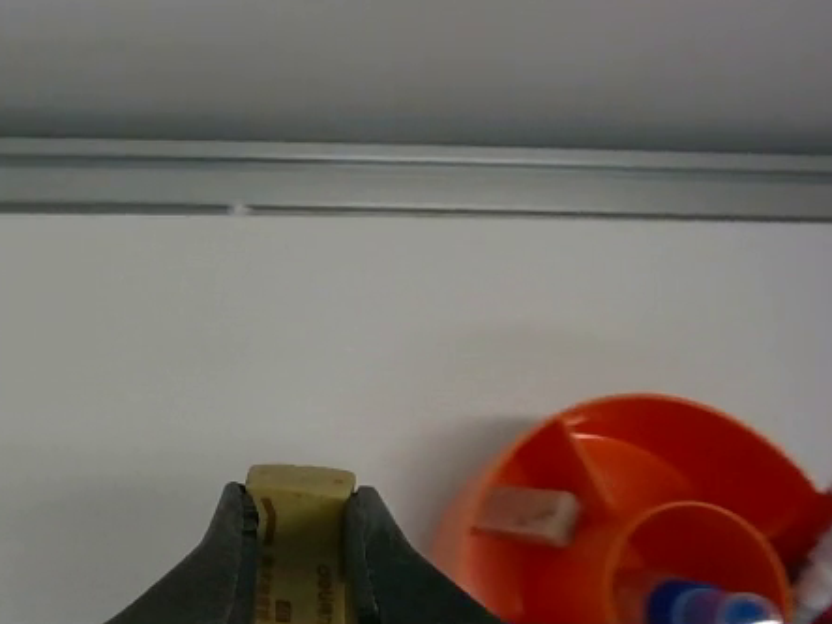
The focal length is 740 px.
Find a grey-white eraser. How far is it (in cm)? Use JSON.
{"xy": [529, 516], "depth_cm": 29.2}
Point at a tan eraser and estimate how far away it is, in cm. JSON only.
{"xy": [302, 551], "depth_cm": 13.7}
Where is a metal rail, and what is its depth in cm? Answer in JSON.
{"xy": [306, 177], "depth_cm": 41.7}
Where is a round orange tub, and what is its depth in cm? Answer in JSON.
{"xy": [653, 476], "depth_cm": 30.7}
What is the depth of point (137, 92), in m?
0.391
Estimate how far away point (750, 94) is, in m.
0.396
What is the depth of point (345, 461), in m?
0.363
